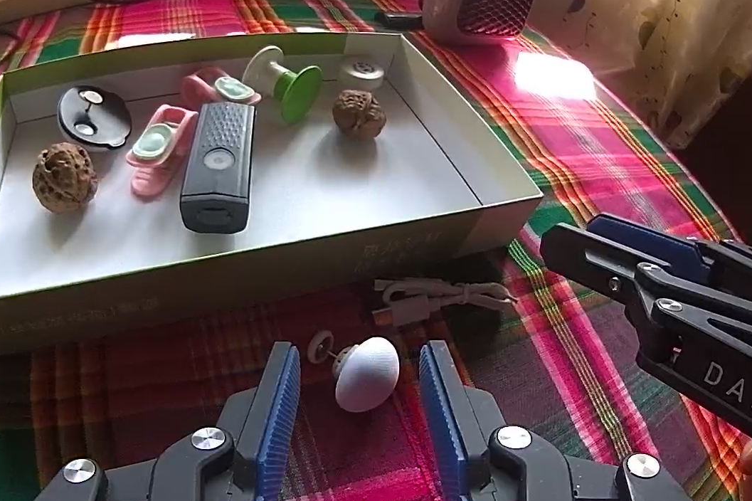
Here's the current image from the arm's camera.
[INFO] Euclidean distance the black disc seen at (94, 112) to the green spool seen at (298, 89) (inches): 4.1
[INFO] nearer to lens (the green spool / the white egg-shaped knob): white egg-shaped knob
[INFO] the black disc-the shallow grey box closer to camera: shallow grey box
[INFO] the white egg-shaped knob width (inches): 0.8
